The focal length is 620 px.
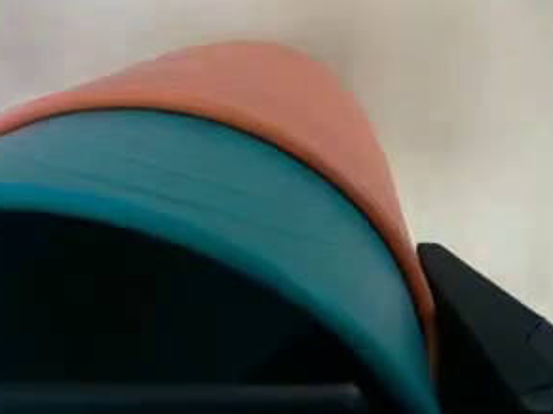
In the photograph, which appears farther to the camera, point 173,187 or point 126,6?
point 126,6

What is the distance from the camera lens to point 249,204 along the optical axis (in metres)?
0.064

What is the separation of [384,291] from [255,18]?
0.134 meters

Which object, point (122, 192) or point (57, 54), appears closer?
point (122, 192)

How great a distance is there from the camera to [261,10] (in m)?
0.185

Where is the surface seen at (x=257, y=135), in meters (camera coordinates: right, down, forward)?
(-0.002, -0.010, 0.082)

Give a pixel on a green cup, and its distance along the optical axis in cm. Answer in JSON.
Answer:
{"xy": [168, 198], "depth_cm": 5.8}

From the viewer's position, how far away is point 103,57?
0.192m

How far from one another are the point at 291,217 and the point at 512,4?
0.149 meters

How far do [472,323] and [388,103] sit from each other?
132 millimetres

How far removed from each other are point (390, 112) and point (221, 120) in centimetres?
12.4

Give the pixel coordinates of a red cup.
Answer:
(282, 84)

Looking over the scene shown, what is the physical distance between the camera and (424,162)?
201 millimetres

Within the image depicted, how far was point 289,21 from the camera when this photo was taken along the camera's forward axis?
0.186m

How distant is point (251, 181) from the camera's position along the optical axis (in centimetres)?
6.9

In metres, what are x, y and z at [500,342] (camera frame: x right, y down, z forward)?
(0.025, 0.015, 0.067)

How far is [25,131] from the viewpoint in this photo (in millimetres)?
71

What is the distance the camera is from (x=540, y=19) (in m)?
0.182

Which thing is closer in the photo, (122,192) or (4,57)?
(122,192)
